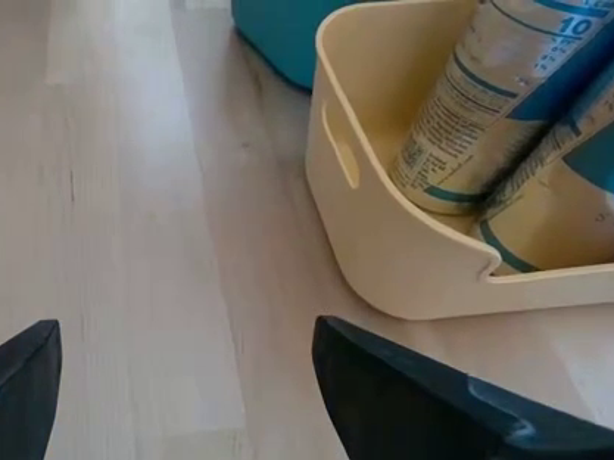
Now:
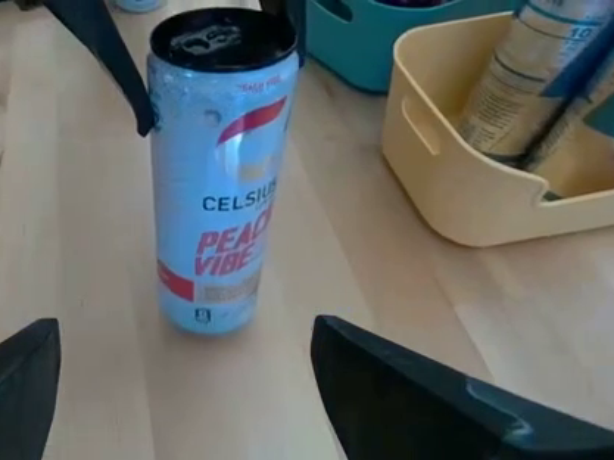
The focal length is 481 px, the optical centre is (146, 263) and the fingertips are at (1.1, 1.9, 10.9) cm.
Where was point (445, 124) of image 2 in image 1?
[365, 148]
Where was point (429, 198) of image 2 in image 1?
[347, 245]
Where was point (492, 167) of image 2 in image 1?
[424, 223]
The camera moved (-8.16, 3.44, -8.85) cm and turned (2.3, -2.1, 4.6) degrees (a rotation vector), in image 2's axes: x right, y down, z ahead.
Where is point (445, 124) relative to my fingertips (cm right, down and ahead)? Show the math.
In image 1: (365, 148)
Lens distortion: small
Without the rotation = (365, 148) rotated by (-2.3, 2.1, -4.6) degrees = (375, 148)
Shift in x = 375 - 445 = -70 px
Pixels from centre = 375 - 146 = 229 px
Depth = (focal length · move right - pixels from centre · move ahead) / shift = (481 · (-8.16) - 229 · (-8.85)) / (-70) = (-3924.96 - (-2026.65)) / (-70) = -1898.31 / (-70) = 27.1 cm
Right of the camera ≈ 17.1 cm
Down from the camera ≈ -7.9 cm
From the fingertips = (right, down, depth) - fingertips = (17.1, -7.9, 27.1) - (1.1, 1.9, 10.9) = (16.0, -9.8, 16.2) cm
Between the fingers? no
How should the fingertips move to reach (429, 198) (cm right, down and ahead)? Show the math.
In image 1: (347, 245)
Lens distortion: small
Without the rotation = (347, 245) rotated by (-2.3, 2.1, -4.6) degrees = (366, 247)
Shift in x = 366 - 429 = -63 px
Pixels from centre = 366 - 146 = 220 px
Depth = (focal length · move right - pixels from centre · move ahead) / shift = (481 · (-8.16) - 220 · (-8.85)) / (-63) = (-3924.96 - (-1947)) / (-63) = -1977.96 / (-63) = 31.4 cm
Right of the camera ≈ 18.7 cm
Down from the camera ≈ -4.3 cm
From the fingertips = (right, down, depth) - fingertips = (18.7, -4.3, 31.4) - (1.1, 1.9, 10.9) = (17.6, -6.2, 20.5) cm
Between the fingers? no
